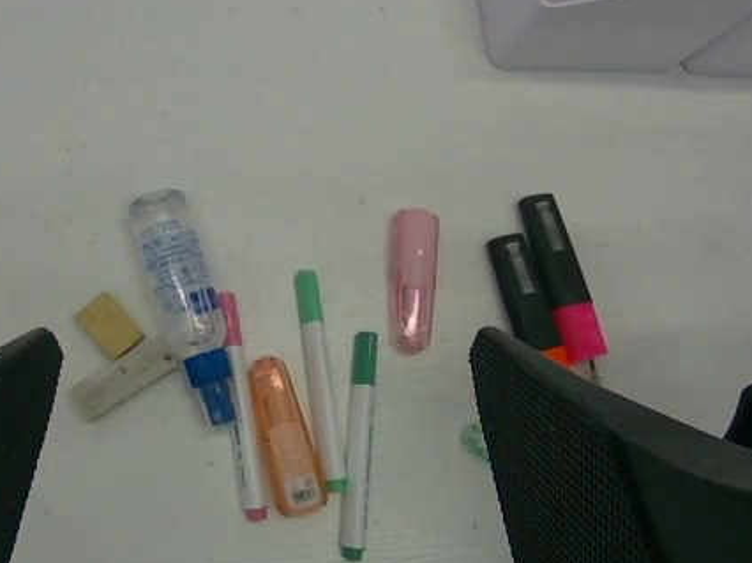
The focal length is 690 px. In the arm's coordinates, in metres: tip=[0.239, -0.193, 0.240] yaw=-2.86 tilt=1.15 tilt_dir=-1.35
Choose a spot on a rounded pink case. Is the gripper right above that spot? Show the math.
Rounded pink case: pixel (412, 279)
Spot straight below the gripper: (210, 441)
Gap right in the picture ~ 0.112 m
Gap up in the picture ~ 0.092 m
Picture right, in the arm's axes = (cos(yaw), sin(yaw)) = (cos(-2.86), sin(-2.86)) = (-0.961, -0.278)
Picture up, in the arm's axes = (-sin(yaw), cos(yaw)) = (0.278, -0.961)
Move = gap right * picture right + gap up * picture up = 0.112 * (-0.961, -0.278) + 0.092 * (0.278, -0.961) = (-0.082, -0.120) m
New position = tip + move = (0.239, -0.193) + (-0.082, -0.120) = (0.157, -0.313) m
Length of the move = sqrt((-0.082)**2 + (-0.120)**2) = 0.145 m
Lined up (within 0.02 m)? 0.145 >= 0.02, so no
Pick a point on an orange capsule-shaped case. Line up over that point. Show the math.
Orange capsule-shaped case: pixel (288, 438)
Spot straight below the gripper: (210, 441)
Gap right in the picture ~ 0.040 m
Gap up in the picture ~ 0.002 m
Picture right, in the arm's axes = (cos(yaw), sin(yaw)) = (cos(-2.86), sin(-2.86)) = (-0.961, -0.278)
Picture up, in the arm's axes = (-sin(yaw), cos(yaw)) = (0.278, -0.961)
Move = gap right * picture right + gap up * picture up = 0.040 * (-0.961, -0.278) + 0.002 * (0.278, -0.961) = (-0.038, -0.013) m
New position = tip + move = (0.239, -0.193) + (-0.038, -0.013) = (0.201, -0.206) m
Length of the move = sqrt((-0.038)**2 + (-0.013)**2) = 0.040 m
Lined up before the move (within 0.02 m)? 0.040 >= 0.02, so no
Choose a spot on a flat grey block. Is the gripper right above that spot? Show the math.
Flat grey block: pixel (122, 376)
Spot straight below the gripper: (210, 441)
Gap right in the picture ~ -0.048 m
Gap up in the picture ~ 0.032 m
Picture right, in the arm's axes = (cos(yaw), sin(yaw)) = (cos(-2.86), sin(-2.86)) = (-0.961, -0.278)
Picture up, in the arm's axes = (-sin(yaw), cos(yaw)) = (0.278, -0.961)
Move = gap right * picture right + gap up * picture up = -0.048 * (-0.961, -0.278) + 0.032 * (0.278, -0.961) = (0.055, -0.017) m
New position = tip + move = (0.239, -0.193) + (0.055, -0.017) = (0.294, -0.210) m
Length of the move = sqrt(0.055**2 + (-0.017)**2) = 0.058 m
Lined up (within 0.02 m)? 0.058 >= 0.02, so no
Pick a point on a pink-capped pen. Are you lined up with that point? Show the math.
Pink-capped pen: pixel (242, 412)
Spot straight below the gripper: (210, 441)
Gap right in the picture ~ 0.016 m
Gap up in the picture ~ 0.015 m
Picture right, in the arm's axes = (cos(yaw), sin(yaw)) = (cos(-2.86), sin(-2.86)) = (-0.961, -0.278)
Picture up, in the arm's axes = (-sin(yaw), cos(yaw)) = (0.278, -0.961)
Move = gap right * picture right + gap up * picture up = 0.016 * (-0.961, -0.278) + 0.015 * (0.278, -0.961) = (-0.011, -0.019) m
New position = tip + move = (0.239, -0.193) + (-0.011, -0.019) = (0.228, -0.212) m
Length of the move = sqrt((-0.011)**2 + (-0.019)**2) = 0.022 m
Lined up (within 0.02 m)? 0.022 >= 0.02, so no
